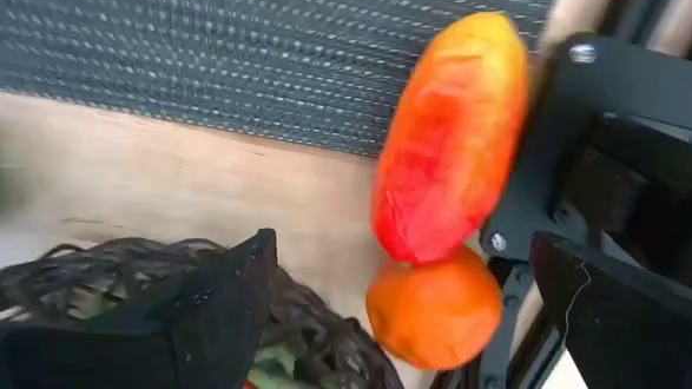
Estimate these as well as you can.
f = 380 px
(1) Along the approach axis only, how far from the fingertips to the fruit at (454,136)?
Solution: ~2.2 in
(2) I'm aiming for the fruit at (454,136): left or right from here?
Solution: right
